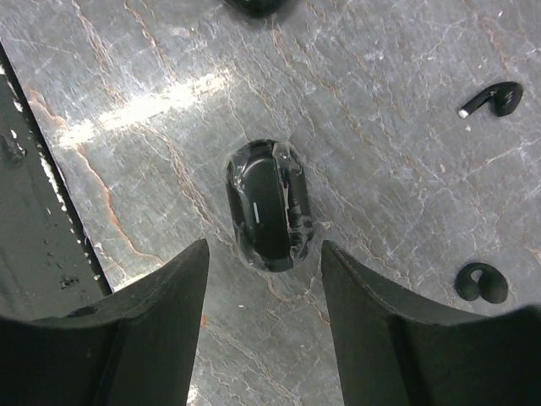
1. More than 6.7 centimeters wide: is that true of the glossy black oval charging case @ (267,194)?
no
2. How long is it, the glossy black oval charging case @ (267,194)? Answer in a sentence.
The longest side of the glossy black oval charging case @ (267,194) is approximately 6.5 centimeters.
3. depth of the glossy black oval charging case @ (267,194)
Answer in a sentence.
The picture puts the glossy black oval charging case @ (267,194) at a depth of 15.6 centimeters.
